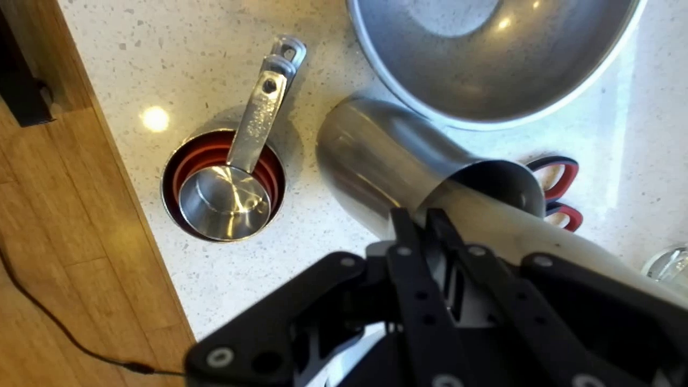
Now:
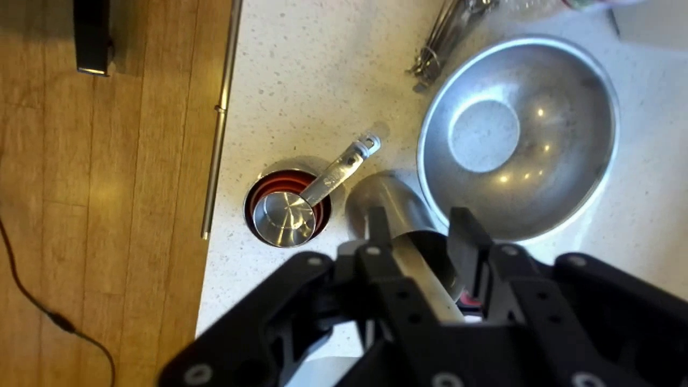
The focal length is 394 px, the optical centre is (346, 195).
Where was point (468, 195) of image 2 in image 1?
[463, 71]
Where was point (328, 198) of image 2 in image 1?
[269, 152]
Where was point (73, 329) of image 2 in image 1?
[152, 370]
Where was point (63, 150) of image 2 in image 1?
[56, 212]
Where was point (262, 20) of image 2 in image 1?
out of view
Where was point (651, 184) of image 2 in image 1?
out of view
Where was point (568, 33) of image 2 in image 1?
out of view
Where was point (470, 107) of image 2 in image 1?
out of view
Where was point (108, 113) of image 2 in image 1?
[78, 157]
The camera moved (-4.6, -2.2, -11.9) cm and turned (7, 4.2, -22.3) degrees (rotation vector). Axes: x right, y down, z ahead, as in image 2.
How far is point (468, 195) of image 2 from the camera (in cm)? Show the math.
Same point in image 1: (463, 71)
Lens distortion: small
Without the rotation = (463, 71) rotated by (-7, -4.2, 22.3) degrees = (458, 168)
Disparity in y = 168 - 195 = -27 px
Pixels from centre = 168 - 195 = -27 px
Depth = (focal length × move down - pixels from centre × move ahead) / disparity = (394 × (-2.2) - (-27) × (-11.9)) / (-27) = (-866.8 - 321.3) / (-27) = -1188.1 / (-27) = 44.0 cm
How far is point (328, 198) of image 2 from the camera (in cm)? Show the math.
Same point in image 1: (269, 152)
Lens distortion: small
Without the rotation = (269, 152) rotated by (-7, -4.2, 22.3) degrees = (253, 167)
Disparity in x = 253 - 328 = -75 px
Pixels from centre = 253 - 346 = -93 px
Depth = (focal length × move right - pixels from centre × move ahead) / disparity = (394 × (-4.6) - (-93) × (-11.9)) / (-75) = (-1812.4 - 1106.7) / (-75) = -2919.1 / (-75) = 38.9 cm
